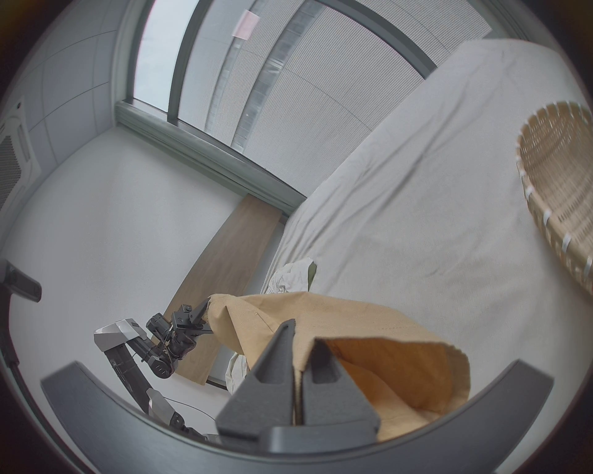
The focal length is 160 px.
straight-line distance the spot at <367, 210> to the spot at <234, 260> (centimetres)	96.8
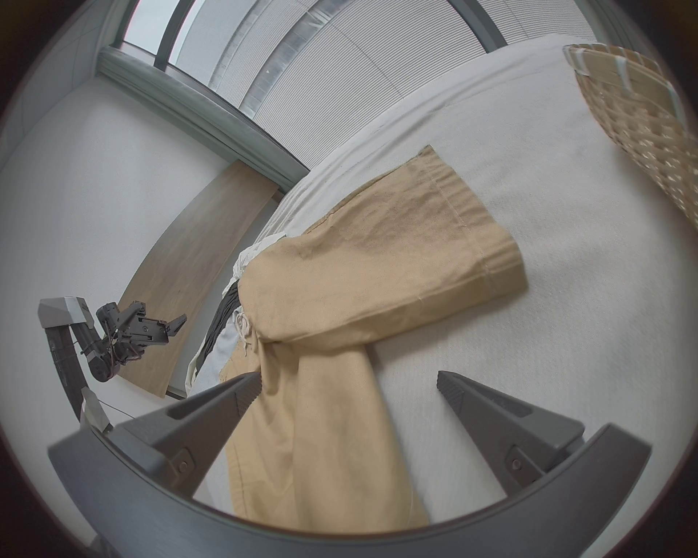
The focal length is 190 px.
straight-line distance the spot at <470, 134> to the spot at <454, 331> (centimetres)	23.3
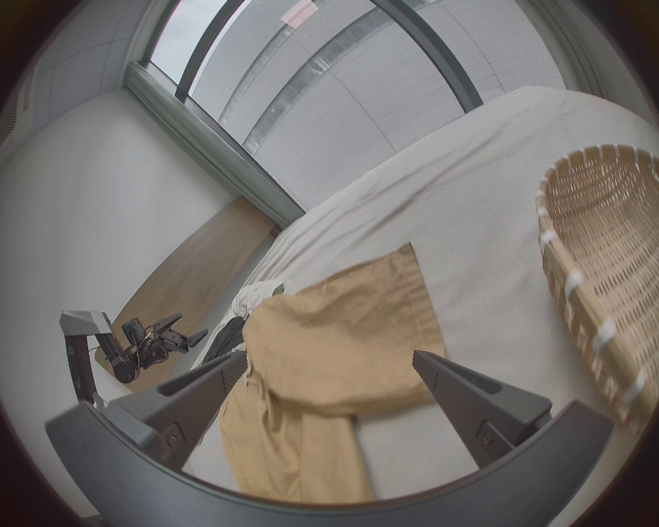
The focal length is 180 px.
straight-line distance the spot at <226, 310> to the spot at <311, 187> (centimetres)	104.5
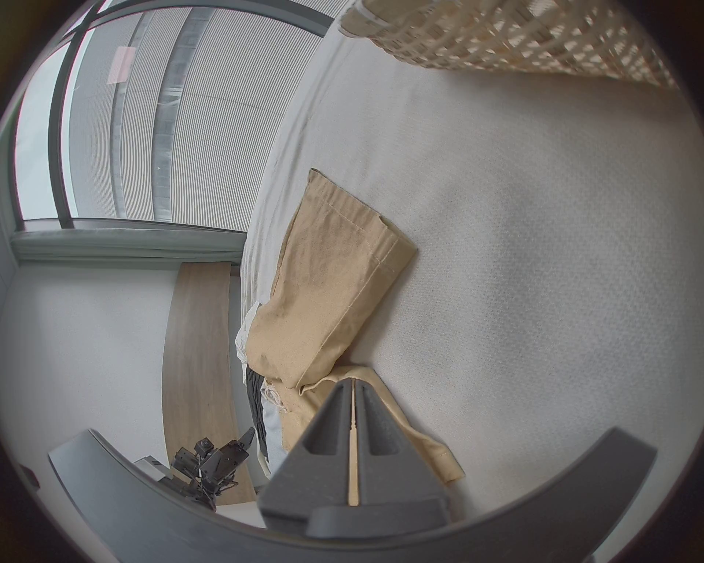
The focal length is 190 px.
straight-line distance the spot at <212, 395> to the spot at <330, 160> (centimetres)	113.9
